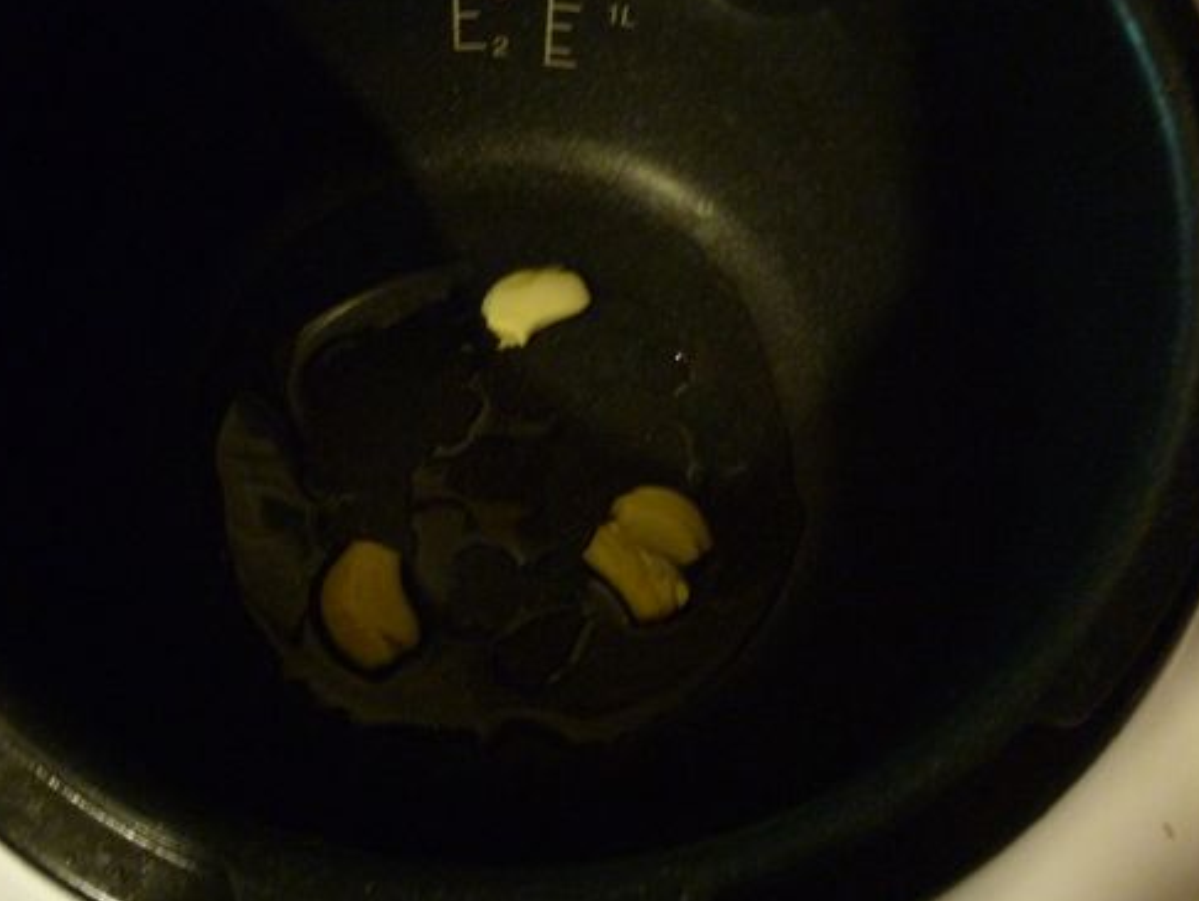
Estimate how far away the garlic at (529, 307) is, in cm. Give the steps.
Endpoints: (486, 328), (580, 276)
True size ≈ 2.8 cm
Apparent size = √((580 - 486)² + (328 - 276)²) = 107 px
Focal length ≈ 1530 px
Distance from the camera = focal length · true size / apparent size = 1530 · 2.8 / 107 = 40.0 cm
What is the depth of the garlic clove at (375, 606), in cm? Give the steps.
Endpoints: (369, 540), (369, 672)
True size ≈ 3.2 cm
Apparent size = 672 - 540 = 132 px
Distance from the camera = focal length · true size / apparent size = 1530 · 3.2 / 132 = 37.1 cm
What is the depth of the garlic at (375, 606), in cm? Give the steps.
Endpoints: (369, 540), (369, 672)
True size ≈ 3.2 cm
Apparent size = 672 - 540 = 132 px
Distance from the camera = focal length · true size / apparent size = 1530 · 3.2 / 132 = 37.1 cm
